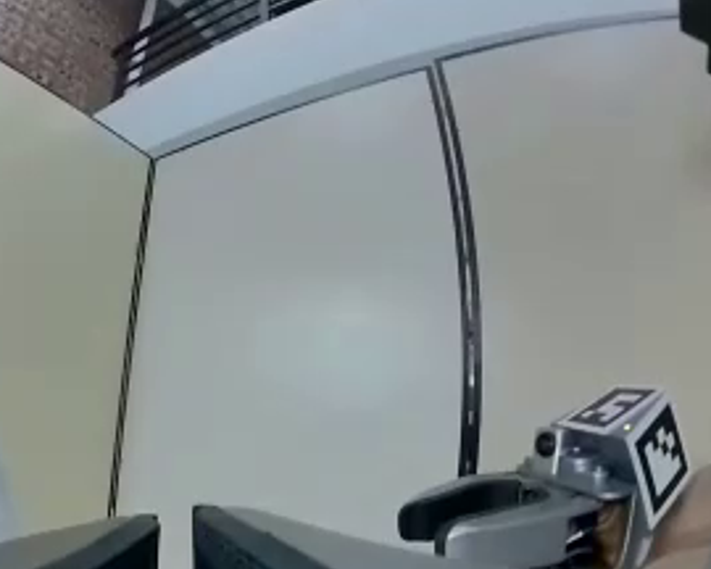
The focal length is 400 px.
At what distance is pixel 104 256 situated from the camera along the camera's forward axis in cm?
92.7

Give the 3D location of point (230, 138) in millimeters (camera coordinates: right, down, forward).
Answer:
(-331, -428, 1083)

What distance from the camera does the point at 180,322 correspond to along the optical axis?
965 mm

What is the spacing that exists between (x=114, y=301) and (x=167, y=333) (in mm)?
182

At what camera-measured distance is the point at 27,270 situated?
0.69 metres

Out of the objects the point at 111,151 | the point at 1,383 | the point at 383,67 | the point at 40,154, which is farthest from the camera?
the point at 383,67

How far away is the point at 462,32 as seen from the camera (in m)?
1.68

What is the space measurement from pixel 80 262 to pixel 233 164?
499 mm

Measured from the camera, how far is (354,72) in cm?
179.2

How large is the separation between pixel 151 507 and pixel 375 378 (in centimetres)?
66.5

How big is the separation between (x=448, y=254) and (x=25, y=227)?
0.92m

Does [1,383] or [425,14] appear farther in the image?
[425,14]

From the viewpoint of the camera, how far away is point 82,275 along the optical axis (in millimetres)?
850

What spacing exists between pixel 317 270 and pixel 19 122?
0.80m

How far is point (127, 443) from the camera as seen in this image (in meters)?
0.91

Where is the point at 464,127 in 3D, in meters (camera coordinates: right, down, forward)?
(0.242, -0.323, 0.875)

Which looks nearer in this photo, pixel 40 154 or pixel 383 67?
pixel 40 154

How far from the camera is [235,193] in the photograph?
1.02 m

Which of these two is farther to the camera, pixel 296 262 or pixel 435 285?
pixel 296 262

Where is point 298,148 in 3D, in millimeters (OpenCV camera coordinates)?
(-127, -341, 995)

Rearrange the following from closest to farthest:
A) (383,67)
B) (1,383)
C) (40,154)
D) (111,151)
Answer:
(1,383) → (40,154) → (111,151) → (383,67)

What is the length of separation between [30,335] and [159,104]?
2047 millimetres

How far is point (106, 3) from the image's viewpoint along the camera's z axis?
2723 mm
